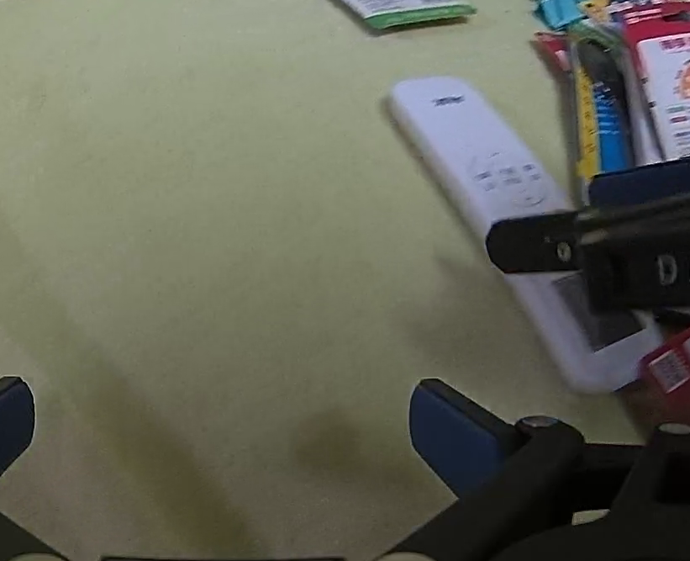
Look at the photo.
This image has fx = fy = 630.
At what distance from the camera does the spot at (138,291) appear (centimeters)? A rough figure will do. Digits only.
26
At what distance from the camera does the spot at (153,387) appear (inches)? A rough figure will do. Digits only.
9
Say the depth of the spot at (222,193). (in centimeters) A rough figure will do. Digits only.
30
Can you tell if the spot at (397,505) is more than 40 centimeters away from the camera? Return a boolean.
false
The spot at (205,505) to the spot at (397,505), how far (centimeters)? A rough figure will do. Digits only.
7
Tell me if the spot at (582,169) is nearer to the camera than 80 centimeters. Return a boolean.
true
